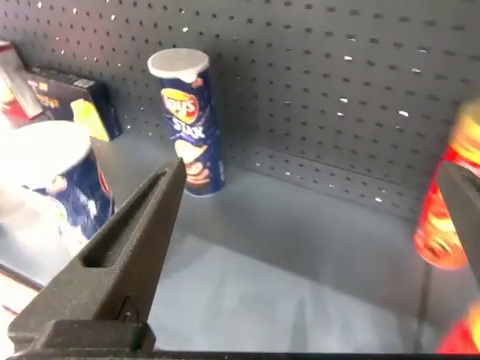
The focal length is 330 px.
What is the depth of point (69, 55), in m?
0.557
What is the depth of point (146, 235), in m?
0.088
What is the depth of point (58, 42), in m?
0.547
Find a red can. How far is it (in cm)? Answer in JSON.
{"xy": [439, 226], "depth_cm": 39.3}
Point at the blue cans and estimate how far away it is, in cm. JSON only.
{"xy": [188, 119], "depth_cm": 41.6}
